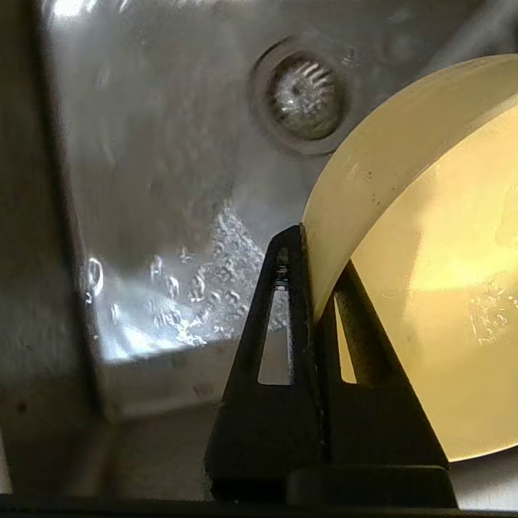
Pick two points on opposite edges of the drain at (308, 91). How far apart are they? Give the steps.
Physical span: about 9.2 cm
Opposite edges: (268, 132), (332, 68)
Span in the image = sqrt((332 - 268)^2 + (132 - 68)^2) = 91 px
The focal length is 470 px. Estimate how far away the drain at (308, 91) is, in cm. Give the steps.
Depth = focal length * physical span / span in the image = 470 * 9.2 / 91 = 47.5 cm
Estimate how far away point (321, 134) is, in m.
0.461
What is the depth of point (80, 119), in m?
0.415
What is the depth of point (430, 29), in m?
0.476
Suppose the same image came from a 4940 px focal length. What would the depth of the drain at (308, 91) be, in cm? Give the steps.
Depth = focal length * physical span / span in the image = 4940 * 9.2 / 91 = 499.4 cm
